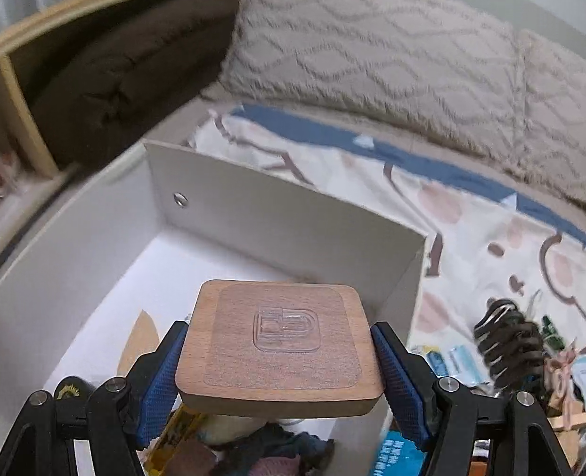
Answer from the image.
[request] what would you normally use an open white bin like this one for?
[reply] storing or holding things
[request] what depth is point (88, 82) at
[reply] About 30.8 cm.
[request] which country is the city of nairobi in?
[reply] nairobi is in kenya.
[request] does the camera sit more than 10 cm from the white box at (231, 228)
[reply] yes
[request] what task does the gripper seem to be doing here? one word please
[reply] sorting
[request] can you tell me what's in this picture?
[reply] a gripper is holding a flat brown object with rounded corners over an open white bin with assorted items in it, and more clutter sits on a patterned surface to the right.
